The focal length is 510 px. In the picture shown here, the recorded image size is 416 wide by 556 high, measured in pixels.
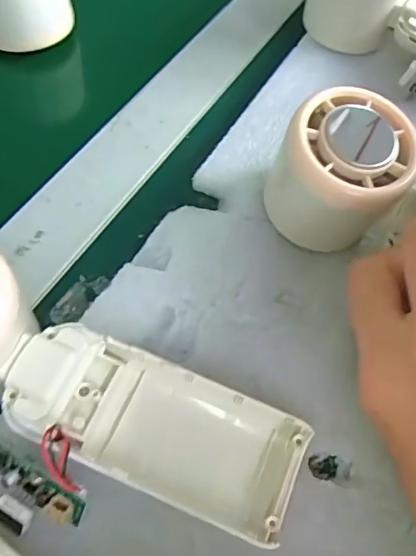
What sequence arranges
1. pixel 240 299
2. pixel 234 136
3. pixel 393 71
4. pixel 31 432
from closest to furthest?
1. pixel 31 432
2. pixel 240 299
3. pixel 234 136
4. pixel 393 71

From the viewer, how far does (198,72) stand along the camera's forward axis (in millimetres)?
307

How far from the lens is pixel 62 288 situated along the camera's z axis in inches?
9.33

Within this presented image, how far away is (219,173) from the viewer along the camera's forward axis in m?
0.257

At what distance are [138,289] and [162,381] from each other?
0.153 ft

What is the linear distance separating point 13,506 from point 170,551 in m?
0.055

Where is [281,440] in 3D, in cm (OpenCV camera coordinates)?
(2.8, 6.0, 19.2)

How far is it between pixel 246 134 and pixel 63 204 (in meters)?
0.102

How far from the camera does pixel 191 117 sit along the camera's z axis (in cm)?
28.9

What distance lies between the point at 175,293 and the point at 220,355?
0.034 metres

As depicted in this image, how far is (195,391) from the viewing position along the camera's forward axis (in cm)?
19.6

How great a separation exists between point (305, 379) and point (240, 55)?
0.702 feet

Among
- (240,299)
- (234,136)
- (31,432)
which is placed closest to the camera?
(31,432)

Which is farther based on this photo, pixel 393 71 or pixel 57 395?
pixel 393 71

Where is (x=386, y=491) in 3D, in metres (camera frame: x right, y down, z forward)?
(0.067, 0.079, 0.191)

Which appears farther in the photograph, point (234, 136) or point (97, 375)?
point (234, 136)

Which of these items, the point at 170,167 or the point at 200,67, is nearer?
the point at 170,167

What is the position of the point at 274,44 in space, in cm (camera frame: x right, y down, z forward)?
(4.3, -15.0, 31.8)

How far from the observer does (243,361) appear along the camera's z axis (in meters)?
0.214

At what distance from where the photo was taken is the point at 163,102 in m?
0.293

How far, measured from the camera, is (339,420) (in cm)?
20.5

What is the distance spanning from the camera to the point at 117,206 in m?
0.259

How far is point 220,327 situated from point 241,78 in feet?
0.540
